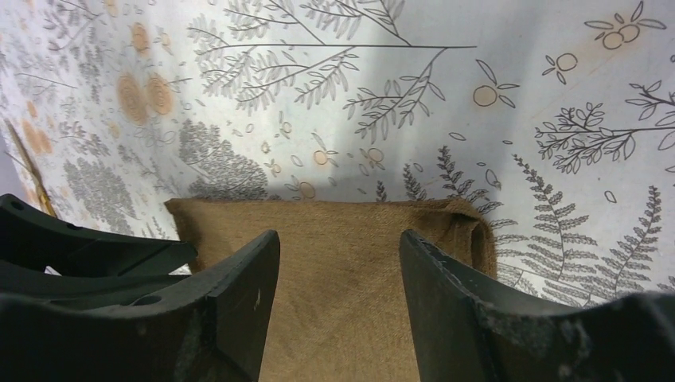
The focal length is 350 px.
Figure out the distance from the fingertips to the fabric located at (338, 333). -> 3.9 in.
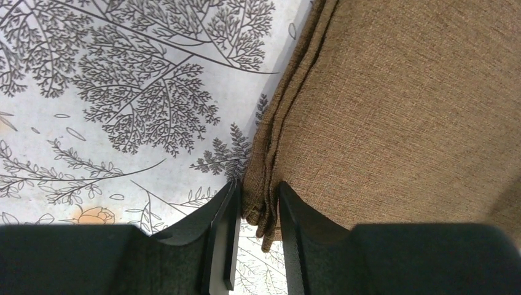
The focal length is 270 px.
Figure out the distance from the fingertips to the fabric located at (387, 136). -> 3.2 in.
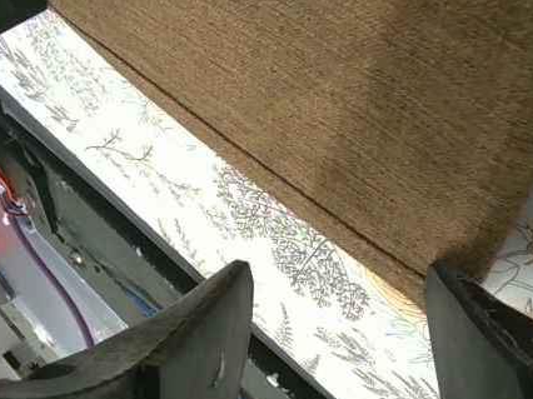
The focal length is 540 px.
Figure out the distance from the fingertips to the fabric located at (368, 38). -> 2.4 in.
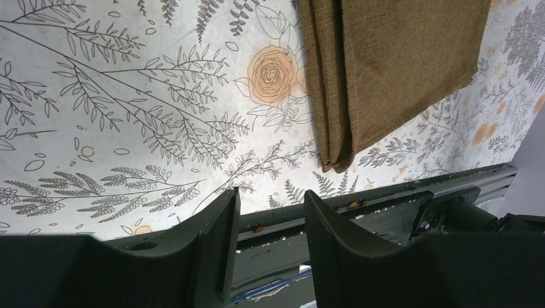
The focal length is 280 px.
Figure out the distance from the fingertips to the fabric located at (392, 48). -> 6.9 in.
